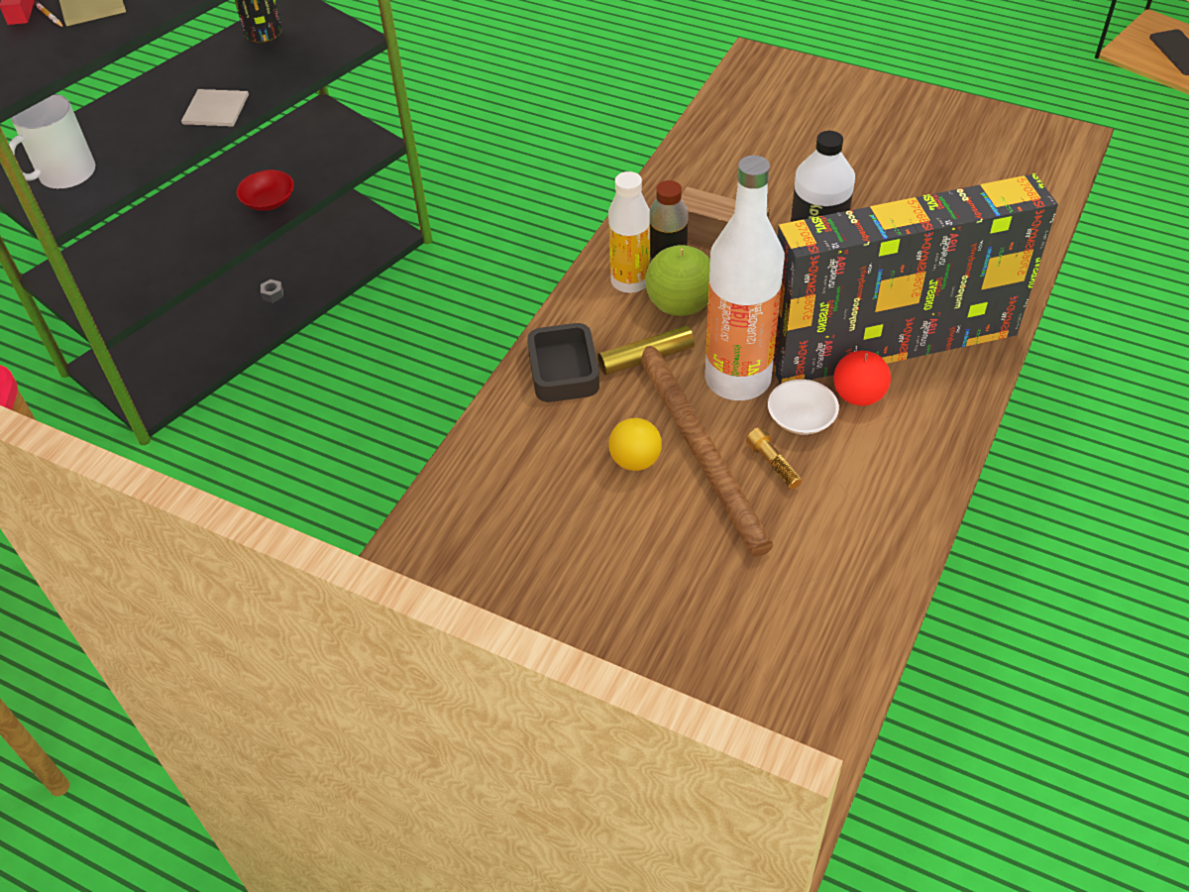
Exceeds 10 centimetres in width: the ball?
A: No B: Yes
A
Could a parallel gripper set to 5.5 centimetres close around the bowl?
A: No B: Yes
A
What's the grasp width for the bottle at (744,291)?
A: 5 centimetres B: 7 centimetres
B
